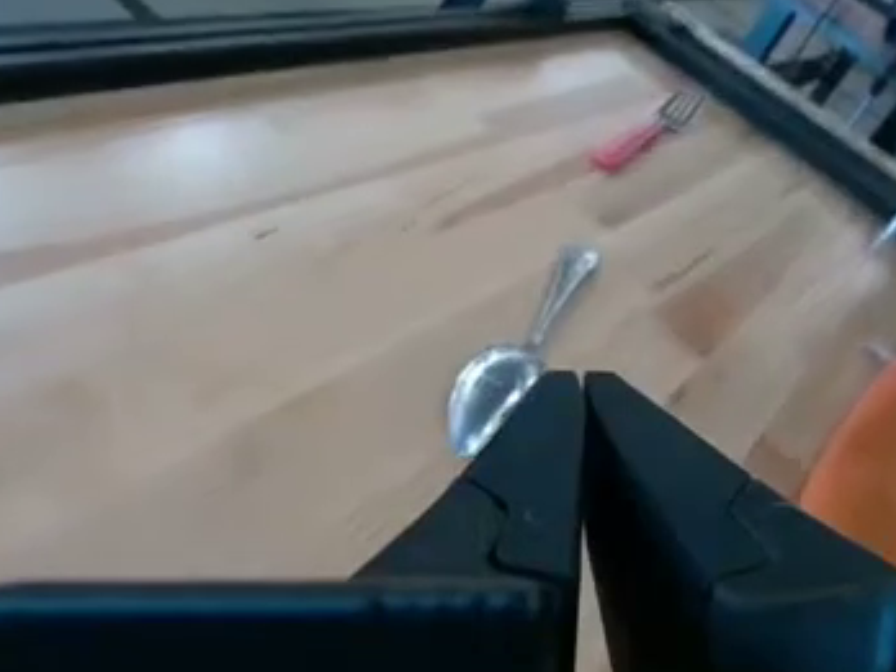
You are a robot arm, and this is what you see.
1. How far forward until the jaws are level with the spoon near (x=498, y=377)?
about 21.3 cm
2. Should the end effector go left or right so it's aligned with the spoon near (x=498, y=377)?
left
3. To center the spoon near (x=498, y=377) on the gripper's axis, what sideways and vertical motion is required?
1.9 cm left; 10.4 cm down
